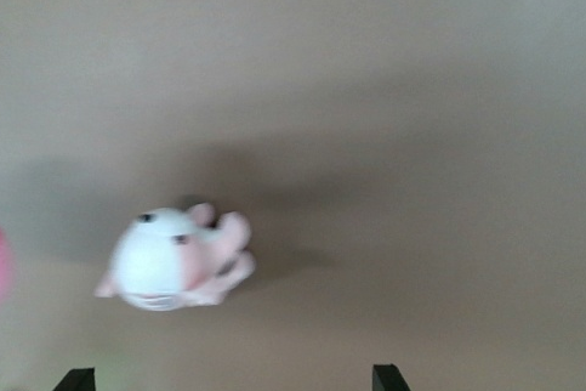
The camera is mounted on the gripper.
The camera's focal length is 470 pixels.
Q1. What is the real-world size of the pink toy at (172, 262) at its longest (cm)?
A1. 16.3

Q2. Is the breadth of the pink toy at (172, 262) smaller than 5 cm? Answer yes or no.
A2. No

